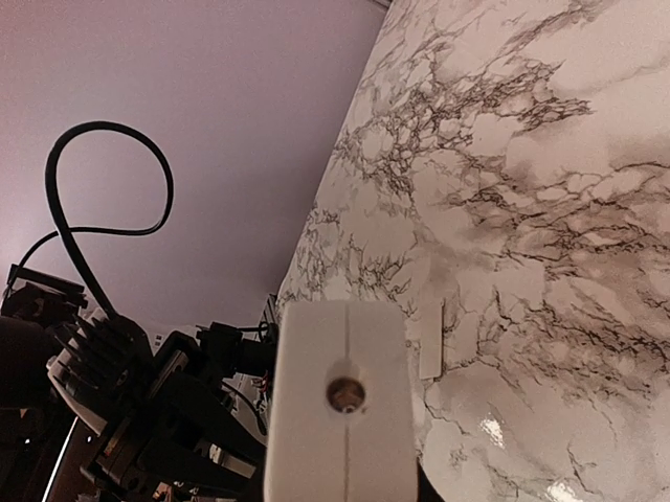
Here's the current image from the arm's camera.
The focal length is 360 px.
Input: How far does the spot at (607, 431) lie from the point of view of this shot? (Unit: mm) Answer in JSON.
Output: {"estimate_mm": 117}
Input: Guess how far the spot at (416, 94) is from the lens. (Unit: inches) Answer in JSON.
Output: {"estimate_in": 16.2}
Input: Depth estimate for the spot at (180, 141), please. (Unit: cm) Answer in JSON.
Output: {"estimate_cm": 66.2}
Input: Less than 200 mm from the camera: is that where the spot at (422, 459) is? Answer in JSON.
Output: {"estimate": true}
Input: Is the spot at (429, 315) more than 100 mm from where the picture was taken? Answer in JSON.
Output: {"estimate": true}
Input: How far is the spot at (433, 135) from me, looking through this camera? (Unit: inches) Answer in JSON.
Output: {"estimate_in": 13.7}
